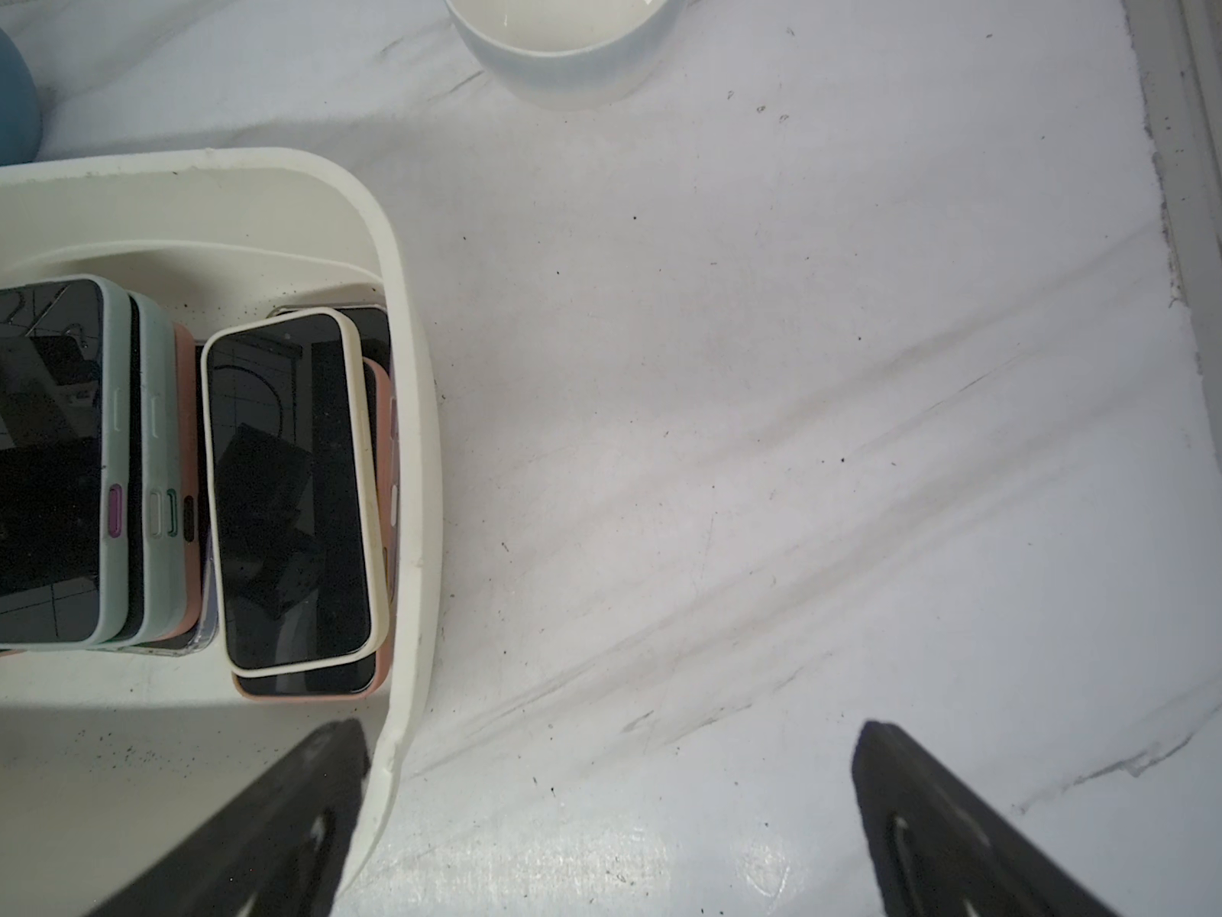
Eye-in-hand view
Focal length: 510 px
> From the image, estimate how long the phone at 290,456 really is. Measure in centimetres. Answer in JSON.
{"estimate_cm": 15.0}
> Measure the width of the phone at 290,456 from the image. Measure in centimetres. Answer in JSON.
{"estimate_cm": 7.7}
